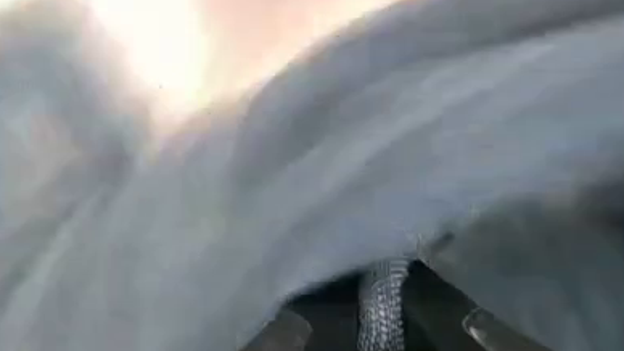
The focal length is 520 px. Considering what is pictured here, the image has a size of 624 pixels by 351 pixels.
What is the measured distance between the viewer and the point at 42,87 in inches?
10.26

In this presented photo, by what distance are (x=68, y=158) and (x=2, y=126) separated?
34 mm

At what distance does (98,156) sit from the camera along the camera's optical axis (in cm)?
25.2

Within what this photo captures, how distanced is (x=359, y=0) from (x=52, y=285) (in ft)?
0.874

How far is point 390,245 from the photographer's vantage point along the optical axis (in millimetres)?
95

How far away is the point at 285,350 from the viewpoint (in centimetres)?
6.3

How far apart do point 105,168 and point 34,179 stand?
31mm

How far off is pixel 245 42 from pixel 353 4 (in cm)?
9.3

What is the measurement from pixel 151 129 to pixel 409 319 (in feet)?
0.721

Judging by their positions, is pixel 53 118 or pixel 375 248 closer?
pixel 375 248

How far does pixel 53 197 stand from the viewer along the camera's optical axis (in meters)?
0.238

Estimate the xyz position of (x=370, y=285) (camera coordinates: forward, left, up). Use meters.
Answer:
(0.082, -0.009, -0.017)

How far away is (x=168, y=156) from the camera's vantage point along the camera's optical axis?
0.258m

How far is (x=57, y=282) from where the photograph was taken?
215mm

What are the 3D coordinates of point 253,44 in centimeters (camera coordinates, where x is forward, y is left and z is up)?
(31.7, 3.6, 8.0)

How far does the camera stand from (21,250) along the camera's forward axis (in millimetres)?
222

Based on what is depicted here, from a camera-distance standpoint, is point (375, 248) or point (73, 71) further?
point (73, 71)

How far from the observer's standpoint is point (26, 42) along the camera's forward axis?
10.65 inches

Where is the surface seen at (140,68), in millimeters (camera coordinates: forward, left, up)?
(283, 93, 58)
